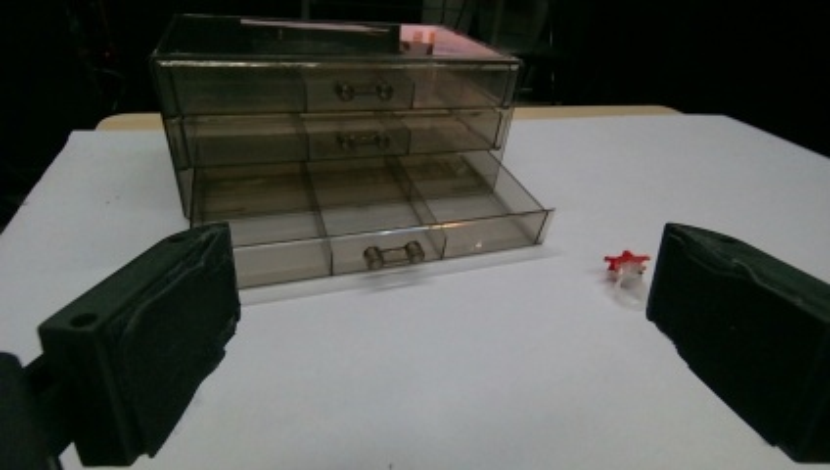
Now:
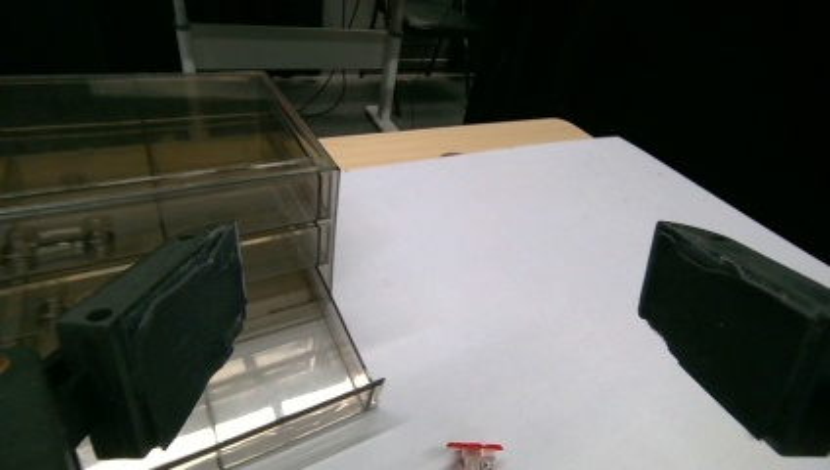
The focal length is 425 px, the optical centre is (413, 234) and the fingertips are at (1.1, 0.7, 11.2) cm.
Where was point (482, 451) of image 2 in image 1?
[633, 262]
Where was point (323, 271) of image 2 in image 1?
[496, 154]
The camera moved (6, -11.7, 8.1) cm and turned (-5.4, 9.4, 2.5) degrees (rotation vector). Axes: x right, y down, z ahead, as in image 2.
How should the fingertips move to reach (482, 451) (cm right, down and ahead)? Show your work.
In image 1: (633, 262)
Lens distortion: small
With the camera's turn undone = (633, 262) rotated by (5.4, -9.4, -2.5) degrees = (551, 214)
Parallax in y = 214 - 451 = -237 px
Pixels from centre = 214 - 234 = -20 px
Depth = (focal length * move down - pixels from centre * move ahead) / parallax = (425 * (-11.7) - (-20) * 8.1) / (-237) = (-4972.5 - (-162)) / (-237) = -4810.5 / (-237) = 20.3 cm
Right of the camera = (x - centre x) * depth / focal length = (482 - 413) * 20.3 / 425 = 3.3 cm
Down from the camera = (y - centre y) * depth / focal length = (451 - 234) * 20.3 / 425 = 10.4 cm
From the fingertips = (right, down, depth) - fingertips = (3.3, 10.4, 20.3) - (1.1, 0.7, 11.2) = (2.2, 9.7, 9.1) cm
Is that point where the fingertips would close? no
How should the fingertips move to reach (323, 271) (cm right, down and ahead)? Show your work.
In image 1: (496, 154)
Lens distortion: small
With the camera's turn undone = (496, 154) rotated by (5.4, -9.4, -2.5) degrees = (422, 111)
Parallax in y = 111 - 271 = -160 px
Pixels from centre = 111 - 234 = -123 px
Depth = (focal length * move down - pixels from centre * move ahead) / parallax = (425 * (-11.7) - (-123) * 8.1) / (-160) = (-4972.5 - (-996.3)) / (-160) = -3976.2 / (-160) = 24.9 cm
Right of the camera = (x - centre x) * depth / focal length = (323 - 413) * 24.9 / 425 = -5.3 cm
Down from the camera = (y - centre y) * depth / focal length = (271 - 234) * 24.9 / 425 = 2.2 cm
From the fingertips = (right, down, depth) - fingertips = (-5.3, 2.2, 24.9) - (1.1, 0.7, 11.2) = (-6.4, 1.5, 13.7) cm
Is that point where the fingertips would close? no
